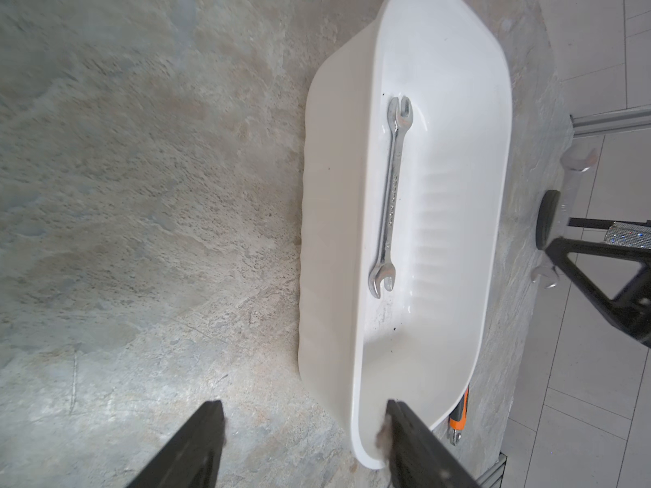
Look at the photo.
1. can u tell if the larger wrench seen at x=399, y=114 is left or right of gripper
Right
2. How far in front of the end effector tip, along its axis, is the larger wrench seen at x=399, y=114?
16.4 cm
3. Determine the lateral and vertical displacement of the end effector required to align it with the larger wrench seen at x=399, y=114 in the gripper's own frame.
6.9 cm right, 8.2 cm up
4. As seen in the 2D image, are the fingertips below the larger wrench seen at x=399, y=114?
Yes
